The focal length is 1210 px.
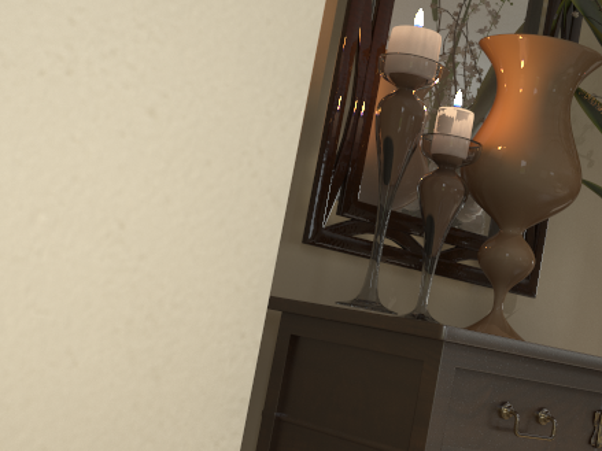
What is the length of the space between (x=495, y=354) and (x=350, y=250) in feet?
1.44

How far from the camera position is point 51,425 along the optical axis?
0.45 metres

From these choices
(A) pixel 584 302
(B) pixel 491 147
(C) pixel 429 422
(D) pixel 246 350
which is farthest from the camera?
(A) pixel 584 302

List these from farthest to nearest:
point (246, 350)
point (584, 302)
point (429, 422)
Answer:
point (584, 302), point (429, 422), point (246, 350)

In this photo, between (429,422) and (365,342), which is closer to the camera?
(429,422)

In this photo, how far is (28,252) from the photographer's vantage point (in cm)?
44

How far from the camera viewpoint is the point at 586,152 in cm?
257

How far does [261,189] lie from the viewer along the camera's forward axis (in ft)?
1.65

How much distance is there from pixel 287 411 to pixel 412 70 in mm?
586

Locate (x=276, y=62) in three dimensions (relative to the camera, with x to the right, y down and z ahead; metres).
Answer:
(-0.01, -0.07, 0.51)

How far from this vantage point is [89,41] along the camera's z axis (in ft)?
1.49

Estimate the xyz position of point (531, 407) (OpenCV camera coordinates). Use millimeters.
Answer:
(350, 277, 1849)

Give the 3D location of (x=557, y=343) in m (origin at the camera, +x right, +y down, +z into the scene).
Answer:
(0.54, 0.25, 2.55)

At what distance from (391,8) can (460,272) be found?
0.52 m

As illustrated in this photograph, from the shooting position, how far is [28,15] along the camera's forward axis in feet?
1.44

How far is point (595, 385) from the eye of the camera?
192cm

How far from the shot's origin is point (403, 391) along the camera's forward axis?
177 centimetres

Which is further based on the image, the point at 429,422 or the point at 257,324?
the point at 429,422

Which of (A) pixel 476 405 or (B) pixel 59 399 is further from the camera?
(A) pixel 476 405

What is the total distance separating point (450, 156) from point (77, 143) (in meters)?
1.60

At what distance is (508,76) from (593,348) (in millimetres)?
760

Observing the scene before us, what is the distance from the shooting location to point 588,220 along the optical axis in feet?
8.48

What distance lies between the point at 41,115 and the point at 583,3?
2162 millimetres
